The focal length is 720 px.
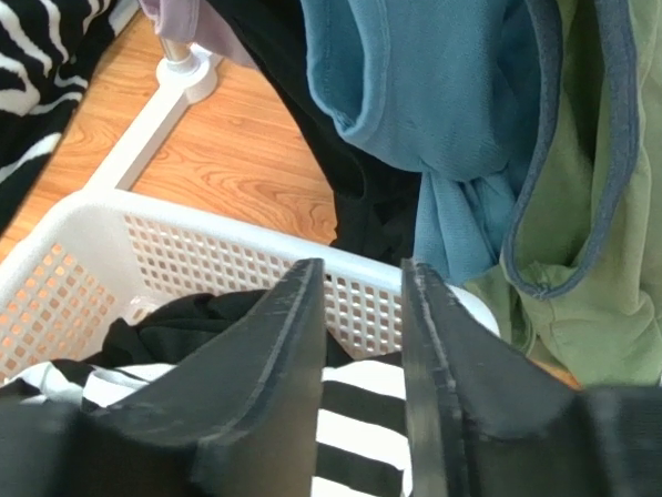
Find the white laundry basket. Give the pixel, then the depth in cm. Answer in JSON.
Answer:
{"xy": [88, 256], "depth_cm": 56.6}

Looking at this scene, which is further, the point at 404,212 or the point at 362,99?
the point at 404,212

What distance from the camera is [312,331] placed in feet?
0.41

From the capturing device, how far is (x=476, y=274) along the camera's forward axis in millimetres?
515

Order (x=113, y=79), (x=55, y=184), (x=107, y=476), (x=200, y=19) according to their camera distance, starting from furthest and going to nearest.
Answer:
(x=113, y=79), (x=55, y=184), (x=200, y=19), (x=107, y=476)

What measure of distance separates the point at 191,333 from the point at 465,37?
0.922ft

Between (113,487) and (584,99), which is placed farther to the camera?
(584,99)

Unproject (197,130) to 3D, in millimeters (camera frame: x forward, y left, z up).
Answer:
(719, 132, 119)

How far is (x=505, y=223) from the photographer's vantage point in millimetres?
517

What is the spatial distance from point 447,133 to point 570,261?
105mm

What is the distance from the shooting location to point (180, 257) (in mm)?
555

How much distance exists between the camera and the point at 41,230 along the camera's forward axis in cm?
53.7

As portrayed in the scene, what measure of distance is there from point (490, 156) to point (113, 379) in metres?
0.28

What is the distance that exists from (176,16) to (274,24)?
7.2cm

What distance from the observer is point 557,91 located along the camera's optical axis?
13.00 inches

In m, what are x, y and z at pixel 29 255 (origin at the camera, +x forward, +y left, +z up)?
(0.528, 0.217, -0.004)

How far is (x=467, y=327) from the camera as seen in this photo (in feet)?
0.34

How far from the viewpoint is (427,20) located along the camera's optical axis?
13.92 inches
